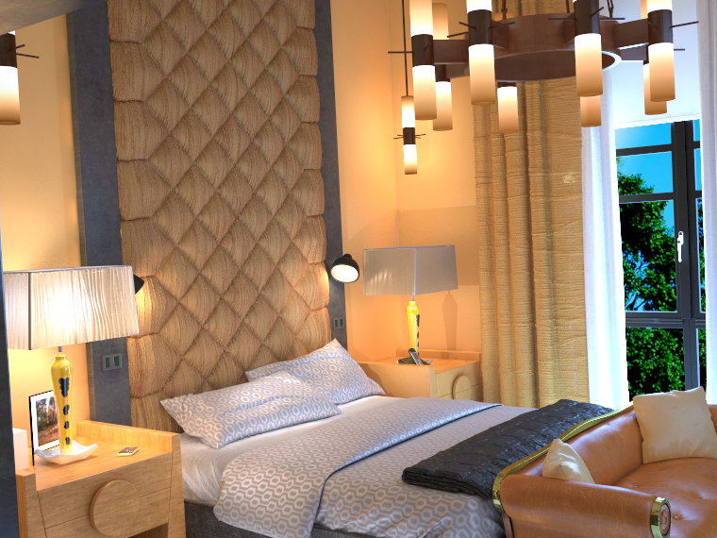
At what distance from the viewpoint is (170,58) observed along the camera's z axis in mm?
4397

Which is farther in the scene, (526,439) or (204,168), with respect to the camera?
(204,168)

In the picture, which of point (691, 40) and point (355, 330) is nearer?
point (691, 40)

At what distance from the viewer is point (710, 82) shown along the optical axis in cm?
458

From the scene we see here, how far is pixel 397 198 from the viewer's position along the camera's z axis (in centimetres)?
608

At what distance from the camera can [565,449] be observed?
10.3 feet

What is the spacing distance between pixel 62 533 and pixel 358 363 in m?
2.57

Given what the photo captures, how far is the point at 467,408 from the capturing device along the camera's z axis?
4.40 metres

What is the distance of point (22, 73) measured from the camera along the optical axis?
12.7 feet

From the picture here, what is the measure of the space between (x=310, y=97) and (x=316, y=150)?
327 millimetres

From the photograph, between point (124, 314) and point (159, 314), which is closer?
point (124, 314)

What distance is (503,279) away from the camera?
533 cm

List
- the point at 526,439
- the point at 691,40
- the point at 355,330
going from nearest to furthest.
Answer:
the point at 526,439 → the point at 691,40 → the point at 355,330

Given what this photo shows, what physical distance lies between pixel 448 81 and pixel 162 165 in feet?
5.32

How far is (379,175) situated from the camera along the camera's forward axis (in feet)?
19.5

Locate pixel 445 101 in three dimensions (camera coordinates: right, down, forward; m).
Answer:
(0.37, -0.71, 3.55)

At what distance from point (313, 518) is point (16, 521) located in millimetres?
1234

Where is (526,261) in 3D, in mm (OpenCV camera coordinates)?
(1068, -45, 5251)

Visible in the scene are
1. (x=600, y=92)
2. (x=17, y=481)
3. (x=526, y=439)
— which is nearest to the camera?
(x=600, y=92)

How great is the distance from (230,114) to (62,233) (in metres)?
1.23

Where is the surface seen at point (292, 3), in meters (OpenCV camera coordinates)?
(-0.40, -1.62, 5.13)

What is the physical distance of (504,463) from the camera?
3.28m

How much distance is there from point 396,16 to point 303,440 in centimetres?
340
